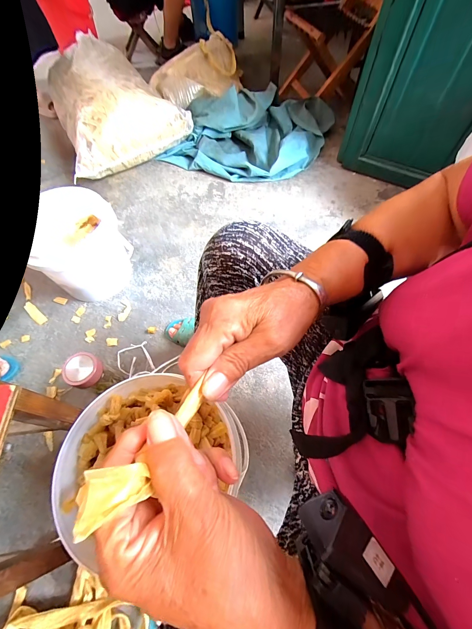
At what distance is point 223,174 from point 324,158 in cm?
44.3

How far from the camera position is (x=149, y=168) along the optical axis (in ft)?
3.704

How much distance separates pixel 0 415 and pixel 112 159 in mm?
1056

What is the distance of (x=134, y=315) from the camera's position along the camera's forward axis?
805 millimetres

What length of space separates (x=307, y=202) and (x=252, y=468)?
90.6 cm

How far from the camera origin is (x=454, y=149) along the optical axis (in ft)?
3.086

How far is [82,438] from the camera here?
0.436m

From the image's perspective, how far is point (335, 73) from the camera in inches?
48.35

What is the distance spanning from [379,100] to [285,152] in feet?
1.102

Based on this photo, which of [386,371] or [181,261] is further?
[181,261]

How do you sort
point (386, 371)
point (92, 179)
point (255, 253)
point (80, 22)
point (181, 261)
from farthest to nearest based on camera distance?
point (80, 22)
point (92, 179)
point (181, 261)
point (255, 253)
point (386, 371)

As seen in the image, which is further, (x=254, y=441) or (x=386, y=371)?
(x=254, y=441)

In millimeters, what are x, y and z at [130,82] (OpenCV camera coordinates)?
(-378, -830, 980)

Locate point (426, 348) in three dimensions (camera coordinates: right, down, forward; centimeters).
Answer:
(12.4, 2.2, 17.8)

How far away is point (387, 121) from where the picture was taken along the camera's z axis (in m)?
0.923

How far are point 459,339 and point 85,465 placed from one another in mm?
494

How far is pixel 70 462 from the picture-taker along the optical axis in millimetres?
420

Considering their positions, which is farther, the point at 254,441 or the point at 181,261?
the point at 181,261

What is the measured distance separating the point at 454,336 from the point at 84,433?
0.502m

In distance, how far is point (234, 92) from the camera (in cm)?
107.4

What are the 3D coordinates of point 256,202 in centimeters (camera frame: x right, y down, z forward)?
(7.8, -42.0, 102.6)

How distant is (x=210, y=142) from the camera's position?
1136mm

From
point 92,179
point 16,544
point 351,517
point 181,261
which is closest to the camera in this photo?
point 351,517
